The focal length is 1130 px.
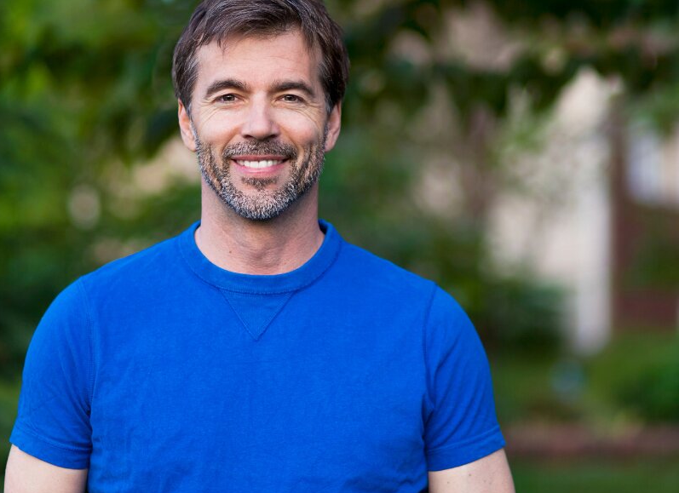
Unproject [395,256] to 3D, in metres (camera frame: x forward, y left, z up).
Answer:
(8.60, -0.43, -0.08)

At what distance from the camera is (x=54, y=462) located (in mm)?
2387

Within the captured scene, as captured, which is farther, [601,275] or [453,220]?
[601,275]

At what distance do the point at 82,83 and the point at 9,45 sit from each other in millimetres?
330

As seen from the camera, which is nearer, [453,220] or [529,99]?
[529,99]

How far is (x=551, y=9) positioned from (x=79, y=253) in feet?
11.5

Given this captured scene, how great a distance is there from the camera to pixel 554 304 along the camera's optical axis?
859 inches

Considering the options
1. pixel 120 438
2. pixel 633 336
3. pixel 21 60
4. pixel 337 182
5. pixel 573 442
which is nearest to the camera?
pixel 120 438

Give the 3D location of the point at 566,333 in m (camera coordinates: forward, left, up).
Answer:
(21.92, -4.39, -1.68)

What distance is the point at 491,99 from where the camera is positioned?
14.5 ft

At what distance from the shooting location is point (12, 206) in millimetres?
6310

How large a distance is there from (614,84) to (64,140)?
3089mm

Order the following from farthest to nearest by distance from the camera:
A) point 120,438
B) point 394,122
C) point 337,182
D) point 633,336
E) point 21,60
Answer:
1. point 633,336
2. point 394,122
3. point 337,182
4. point 21,60
5. point 120,438

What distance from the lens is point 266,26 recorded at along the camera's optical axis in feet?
8.06

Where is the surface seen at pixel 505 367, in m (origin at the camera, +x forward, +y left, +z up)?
(18.92, -2.77, -2.02)

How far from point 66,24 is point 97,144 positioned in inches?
92.9

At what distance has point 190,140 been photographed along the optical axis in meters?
2.61

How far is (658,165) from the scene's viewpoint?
65.2 feet

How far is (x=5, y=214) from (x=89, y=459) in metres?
4.29

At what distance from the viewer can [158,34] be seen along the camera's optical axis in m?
4.63

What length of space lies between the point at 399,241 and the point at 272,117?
6455 mm

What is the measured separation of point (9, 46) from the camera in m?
4.54
